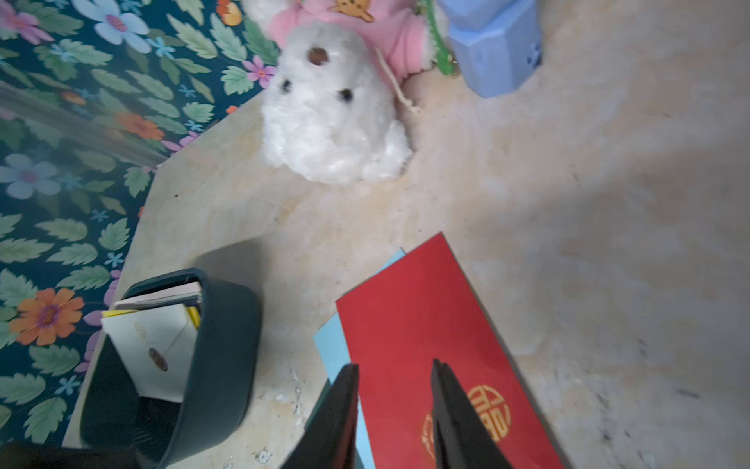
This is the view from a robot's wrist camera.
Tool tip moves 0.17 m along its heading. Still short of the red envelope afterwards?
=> No.
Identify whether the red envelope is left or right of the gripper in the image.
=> right
